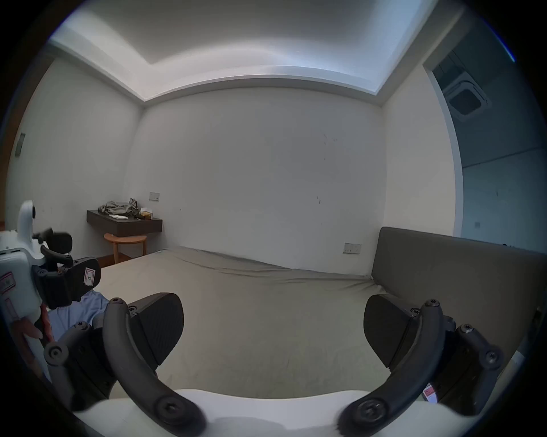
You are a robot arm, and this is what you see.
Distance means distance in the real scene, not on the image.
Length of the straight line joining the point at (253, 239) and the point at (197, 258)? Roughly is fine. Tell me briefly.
Just about 538 millimetres.
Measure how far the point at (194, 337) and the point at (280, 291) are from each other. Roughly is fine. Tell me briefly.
I get 616 millimetres.
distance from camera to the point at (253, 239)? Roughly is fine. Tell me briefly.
Approximately 1463 millimetres.
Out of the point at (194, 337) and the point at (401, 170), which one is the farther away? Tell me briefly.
The farther one is the point at (401, 170).
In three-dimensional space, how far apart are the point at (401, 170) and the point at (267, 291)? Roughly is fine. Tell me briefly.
Approximately 1447 millimetres.
